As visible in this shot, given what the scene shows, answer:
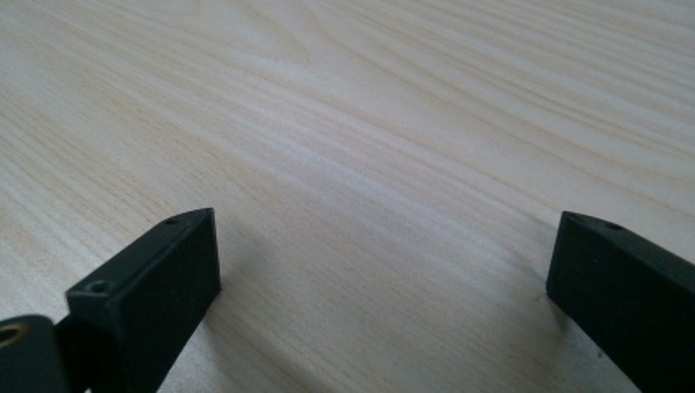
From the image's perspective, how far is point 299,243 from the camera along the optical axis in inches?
4.12

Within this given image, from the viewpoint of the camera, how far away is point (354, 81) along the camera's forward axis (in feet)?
0.439

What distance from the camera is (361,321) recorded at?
0.095 metres

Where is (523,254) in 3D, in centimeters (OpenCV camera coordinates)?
(5.1, 1.7, 10.3)

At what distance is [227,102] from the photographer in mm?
129

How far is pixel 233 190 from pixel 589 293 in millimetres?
97

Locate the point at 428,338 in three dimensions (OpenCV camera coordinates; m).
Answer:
(0.021, 0.037, 0.092)

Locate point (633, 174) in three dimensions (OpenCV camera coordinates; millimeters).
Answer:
(93, -7, 115)

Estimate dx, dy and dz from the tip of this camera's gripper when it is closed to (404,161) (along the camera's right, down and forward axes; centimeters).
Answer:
(1.0, -1.8, 0.5)

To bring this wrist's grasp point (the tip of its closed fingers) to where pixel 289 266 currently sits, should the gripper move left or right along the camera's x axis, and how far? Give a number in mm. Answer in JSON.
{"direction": "left", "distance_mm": 25}

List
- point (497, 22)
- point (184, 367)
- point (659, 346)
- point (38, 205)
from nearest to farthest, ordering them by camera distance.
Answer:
point (659, 346) → point (184, 367) → point (38, 205) → point (497, 22)

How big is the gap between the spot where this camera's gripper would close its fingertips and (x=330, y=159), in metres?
0.024

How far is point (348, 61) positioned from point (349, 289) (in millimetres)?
88

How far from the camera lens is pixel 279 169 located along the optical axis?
0.116m

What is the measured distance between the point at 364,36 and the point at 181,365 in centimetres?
13.1

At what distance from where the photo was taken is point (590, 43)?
14.4 centimetres

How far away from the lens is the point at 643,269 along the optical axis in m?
0.062

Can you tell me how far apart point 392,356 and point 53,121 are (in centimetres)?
13.8

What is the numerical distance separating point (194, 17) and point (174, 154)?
0.232 ft

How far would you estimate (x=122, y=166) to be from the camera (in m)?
0.116

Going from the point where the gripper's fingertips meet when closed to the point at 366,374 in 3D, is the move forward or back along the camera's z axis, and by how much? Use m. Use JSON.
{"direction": "back", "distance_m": 0.024}

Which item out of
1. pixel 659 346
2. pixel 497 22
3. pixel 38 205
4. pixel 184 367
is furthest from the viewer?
pixel 497 22

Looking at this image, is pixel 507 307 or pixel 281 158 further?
pixel 281 158

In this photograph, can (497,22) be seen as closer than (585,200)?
No

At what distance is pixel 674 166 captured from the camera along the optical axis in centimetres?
11.6
